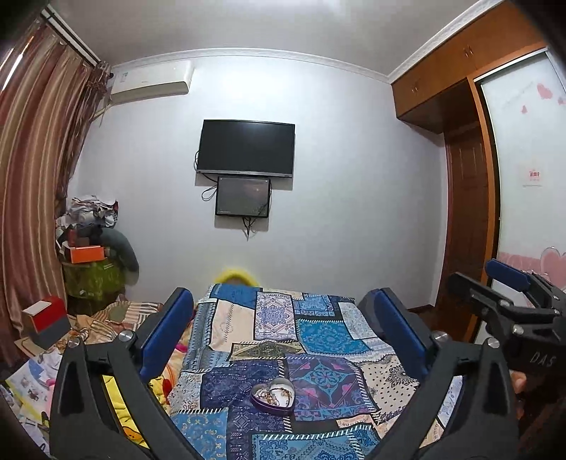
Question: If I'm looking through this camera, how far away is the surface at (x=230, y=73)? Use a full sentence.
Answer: From the viewpoint of this photo, the surface at (x=230, y=73) is 153.9 centimeters away.

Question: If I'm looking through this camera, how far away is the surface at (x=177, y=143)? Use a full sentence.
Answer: From the viewpoint of this photo, the surface at (x=177, y=143) is 152.4 centimeters away.

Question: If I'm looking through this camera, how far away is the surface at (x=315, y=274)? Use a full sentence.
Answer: From the viewpoint of this photo, the surface at (x=315, y=274) is 174.7 centimeters away.

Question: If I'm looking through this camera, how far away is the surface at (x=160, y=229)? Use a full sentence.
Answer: From the viewpoint of this photo, the surface at (x=160, y=229) is 154.3 centimeters away.

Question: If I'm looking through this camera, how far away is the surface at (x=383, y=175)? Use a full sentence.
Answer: From the viewpoint of this photo, the surface at (x=383, y=175) is 178.2 centimeters away.

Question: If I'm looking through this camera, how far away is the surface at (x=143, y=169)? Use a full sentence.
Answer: From the viewpoint of this photo, the surface at (x=143, y=169) is 149.0 centimeters away.

